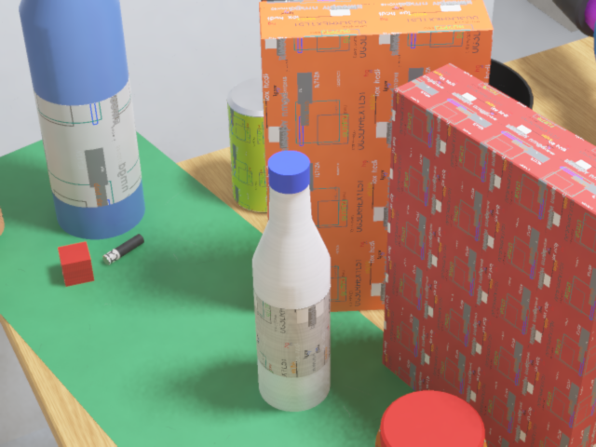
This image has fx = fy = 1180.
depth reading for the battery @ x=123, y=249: 1125 mm
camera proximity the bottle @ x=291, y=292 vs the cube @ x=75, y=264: The bottle
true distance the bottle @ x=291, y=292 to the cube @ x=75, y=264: 278 mm
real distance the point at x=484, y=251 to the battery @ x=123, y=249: 417 mm
